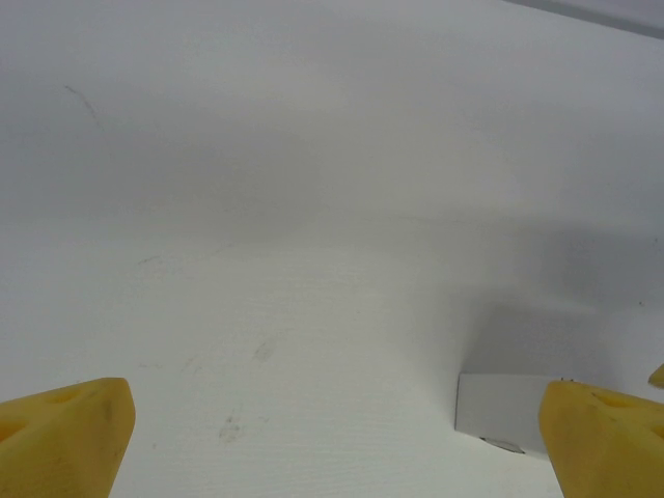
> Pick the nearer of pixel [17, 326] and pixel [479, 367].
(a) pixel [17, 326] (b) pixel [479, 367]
a
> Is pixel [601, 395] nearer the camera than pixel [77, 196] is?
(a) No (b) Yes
b
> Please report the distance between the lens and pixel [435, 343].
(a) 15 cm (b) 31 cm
b
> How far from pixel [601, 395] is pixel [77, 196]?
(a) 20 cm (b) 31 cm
b
